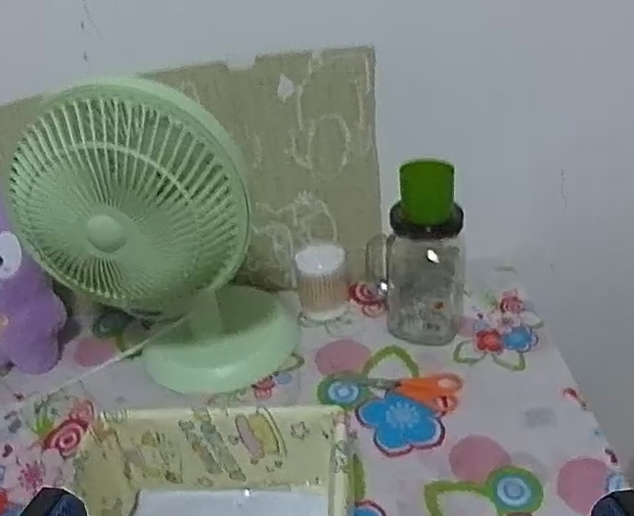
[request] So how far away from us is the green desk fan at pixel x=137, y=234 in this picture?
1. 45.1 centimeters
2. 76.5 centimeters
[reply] 1
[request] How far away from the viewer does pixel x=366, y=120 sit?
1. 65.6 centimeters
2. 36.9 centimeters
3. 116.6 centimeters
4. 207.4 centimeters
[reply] 1
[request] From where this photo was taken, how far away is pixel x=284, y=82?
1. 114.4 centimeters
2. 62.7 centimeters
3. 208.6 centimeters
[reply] 2
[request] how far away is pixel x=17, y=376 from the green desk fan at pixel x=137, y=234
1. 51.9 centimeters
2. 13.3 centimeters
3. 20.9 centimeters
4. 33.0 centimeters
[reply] 4
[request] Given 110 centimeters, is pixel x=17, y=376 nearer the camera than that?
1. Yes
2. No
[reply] 1
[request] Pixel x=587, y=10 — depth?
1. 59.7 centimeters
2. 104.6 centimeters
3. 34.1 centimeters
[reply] 1
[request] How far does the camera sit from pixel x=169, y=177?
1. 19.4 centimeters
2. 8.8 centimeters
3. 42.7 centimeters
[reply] 3
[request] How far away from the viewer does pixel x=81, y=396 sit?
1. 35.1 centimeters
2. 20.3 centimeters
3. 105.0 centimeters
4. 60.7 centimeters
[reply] 4
